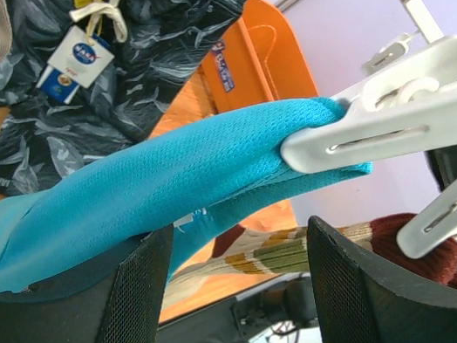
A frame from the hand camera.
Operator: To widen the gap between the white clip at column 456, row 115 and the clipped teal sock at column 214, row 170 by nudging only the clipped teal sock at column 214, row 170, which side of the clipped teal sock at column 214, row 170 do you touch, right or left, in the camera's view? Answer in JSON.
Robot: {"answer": "right"}
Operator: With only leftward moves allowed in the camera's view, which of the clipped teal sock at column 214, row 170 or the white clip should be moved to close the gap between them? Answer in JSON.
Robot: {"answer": "the white clip"}
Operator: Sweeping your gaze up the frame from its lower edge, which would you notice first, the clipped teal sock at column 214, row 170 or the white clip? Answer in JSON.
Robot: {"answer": "the clipped teal sock"}
